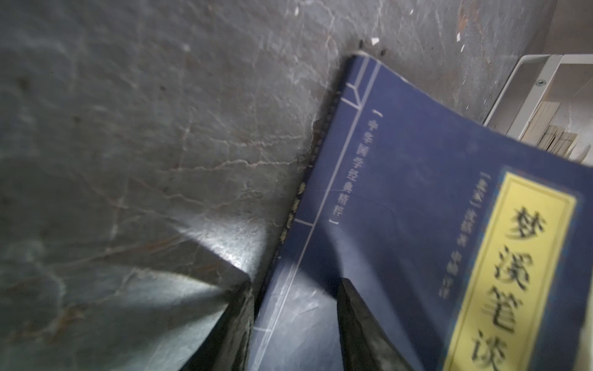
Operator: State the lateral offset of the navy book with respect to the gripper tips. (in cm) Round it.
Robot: Right 9 centimeters.
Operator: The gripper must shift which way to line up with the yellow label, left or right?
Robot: Right.
